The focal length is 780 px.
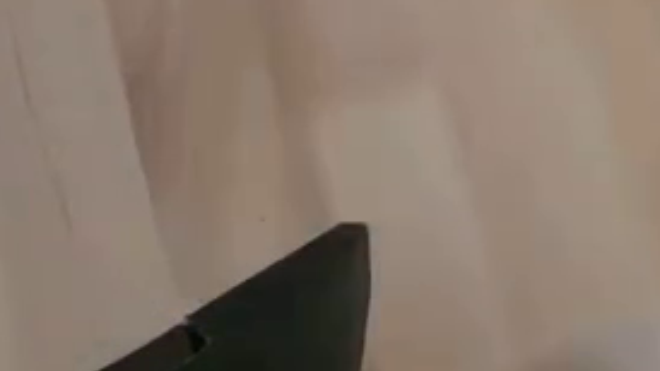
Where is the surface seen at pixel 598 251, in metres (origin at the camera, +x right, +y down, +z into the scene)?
(0.084, 0.021, 0.236)

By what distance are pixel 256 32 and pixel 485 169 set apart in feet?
0.285

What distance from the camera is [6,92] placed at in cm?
27.0

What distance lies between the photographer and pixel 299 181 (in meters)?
0.252

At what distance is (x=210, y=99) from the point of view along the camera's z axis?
0.260m

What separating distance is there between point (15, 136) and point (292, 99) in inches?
3.39

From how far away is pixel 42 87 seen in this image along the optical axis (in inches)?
10.56

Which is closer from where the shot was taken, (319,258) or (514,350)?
(319,258)

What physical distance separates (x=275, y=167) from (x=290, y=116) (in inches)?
0.66

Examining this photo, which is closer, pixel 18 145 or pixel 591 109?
pixel 591 109

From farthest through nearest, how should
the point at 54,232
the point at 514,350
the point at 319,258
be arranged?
the point at 54,232 → the point at 514,350 → the point at 319,258

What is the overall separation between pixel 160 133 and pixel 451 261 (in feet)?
0.328

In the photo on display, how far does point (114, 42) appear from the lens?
10.52 inches

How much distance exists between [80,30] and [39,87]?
22 millimetres

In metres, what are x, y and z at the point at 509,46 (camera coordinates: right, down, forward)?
(0.059, -0.045, 0.249)

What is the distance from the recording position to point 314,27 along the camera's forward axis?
0.847 feet

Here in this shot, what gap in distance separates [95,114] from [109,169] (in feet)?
0.062

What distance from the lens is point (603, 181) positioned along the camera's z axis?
0.782 ft

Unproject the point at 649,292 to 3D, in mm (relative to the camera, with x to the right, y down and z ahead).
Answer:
(99, 34, 232)

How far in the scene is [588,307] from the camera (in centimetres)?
23.3

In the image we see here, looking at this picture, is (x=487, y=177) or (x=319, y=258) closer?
(x=319, y=258)

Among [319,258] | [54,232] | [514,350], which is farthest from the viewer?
[54,232]

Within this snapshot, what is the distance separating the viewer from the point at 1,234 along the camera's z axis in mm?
263
